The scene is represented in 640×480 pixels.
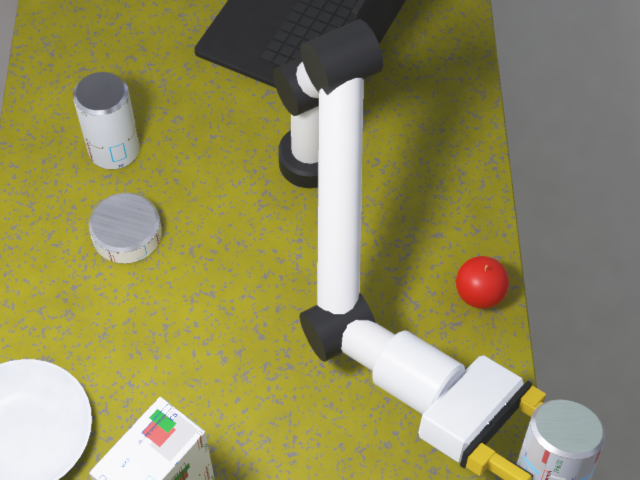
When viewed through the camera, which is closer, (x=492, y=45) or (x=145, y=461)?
(x=145, y=461)

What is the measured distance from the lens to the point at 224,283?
4.674 feet

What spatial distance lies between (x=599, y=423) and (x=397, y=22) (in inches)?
27.35

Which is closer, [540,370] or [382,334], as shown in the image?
[382,334]

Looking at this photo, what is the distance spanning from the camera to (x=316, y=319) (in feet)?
4.208

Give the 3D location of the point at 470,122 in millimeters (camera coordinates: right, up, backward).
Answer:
(197, 154, -1551)

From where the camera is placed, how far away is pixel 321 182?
49.73 inches

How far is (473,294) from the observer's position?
1.372 metres

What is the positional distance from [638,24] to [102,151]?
1433 mm

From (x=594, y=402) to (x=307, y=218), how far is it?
820 mm

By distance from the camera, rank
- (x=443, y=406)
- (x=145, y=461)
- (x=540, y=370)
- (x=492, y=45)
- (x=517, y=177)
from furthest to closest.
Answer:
(x=517, y=177)
(x=540, y=370)
(x=492, y=45)
(x=443, y=406)
(x=145, y=461)

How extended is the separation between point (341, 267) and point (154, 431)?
269mm

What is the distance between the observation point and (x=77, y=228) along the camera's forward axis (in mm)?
1462

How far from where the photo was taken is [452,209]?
4.862 feet

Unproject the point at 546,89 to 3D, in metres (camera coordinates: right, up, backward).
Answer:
(0.459, 0.305, -2.404)

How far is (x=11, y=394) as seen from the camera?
134.0 centimetres

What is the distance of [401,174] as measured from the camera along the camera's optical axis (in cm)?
150.8
